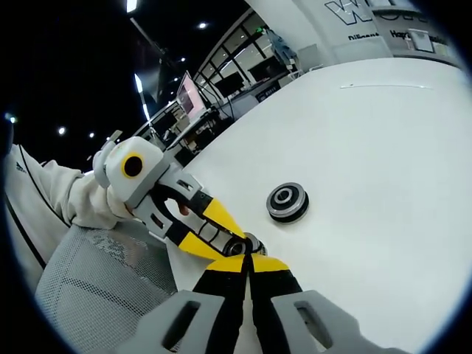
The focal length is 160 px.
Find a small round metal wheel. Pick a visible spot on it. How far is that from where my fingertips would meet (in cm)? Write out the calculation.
Where the fingertips would meet: pixel (247, 252), depth ≈ 12.5 cm
Small round metal wheel: pixel (287, 203), depth ≈ 14.1 cm
Ahead = object depth - fingertip depth = 14.1 - 12.5 = 1.6 cm
Right of the fingertips ≈ 3.8 cm
Down from the fingertips ≈ -4.1 cm
Total distance = √(ahead² + right² + down²) = √(1.6² + 3.8² + (-4.1)²) = 5.8 cm
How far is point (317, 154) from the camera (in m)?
0.19
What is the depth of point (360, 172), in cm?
13.1
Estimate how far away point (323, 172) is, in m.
0.17
